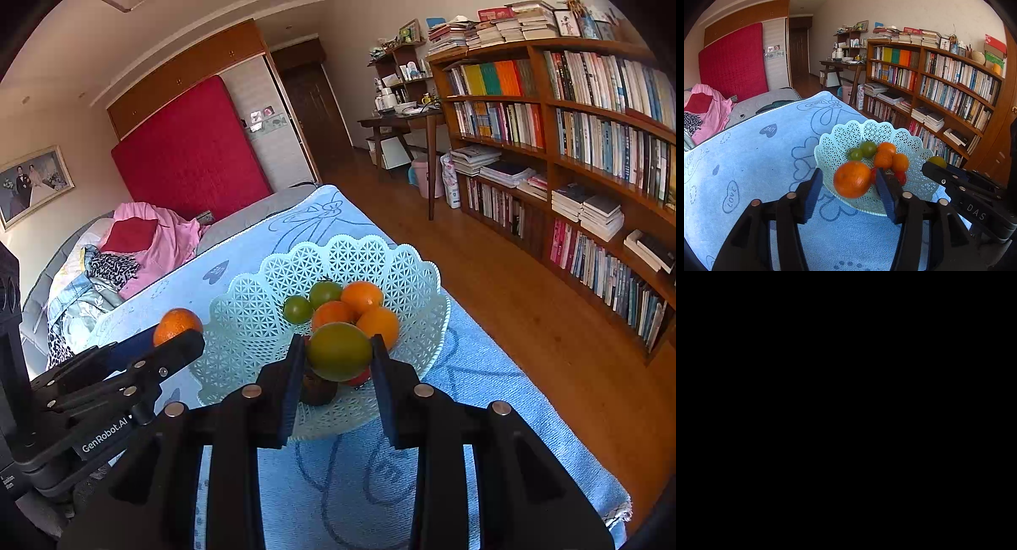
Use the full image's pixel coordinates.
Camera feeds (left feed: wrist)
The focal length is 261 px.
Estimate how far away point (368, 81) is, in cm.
265.0
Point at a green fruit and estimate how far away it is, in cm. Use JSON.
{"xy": [339, 351], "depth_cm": 10.8}
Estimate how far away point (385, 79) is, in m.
1.95
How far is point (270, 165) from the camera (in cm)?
305.0
